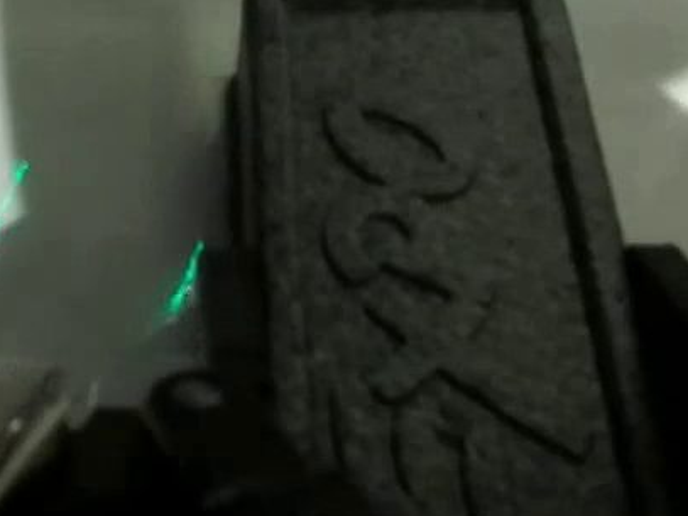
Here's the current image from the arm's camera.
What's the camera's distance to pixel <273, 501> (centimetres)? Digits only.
9.9
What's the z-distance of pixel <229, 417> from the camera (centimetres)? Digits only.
11.9
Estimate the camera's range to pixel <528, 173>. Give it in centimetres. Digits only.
16.9
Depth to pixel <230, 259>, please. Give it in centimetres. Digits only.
15.8
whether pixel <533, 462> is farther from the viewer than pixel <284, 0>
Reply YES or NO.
NO
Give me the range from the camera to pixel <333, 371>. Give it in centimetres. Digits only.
14.7
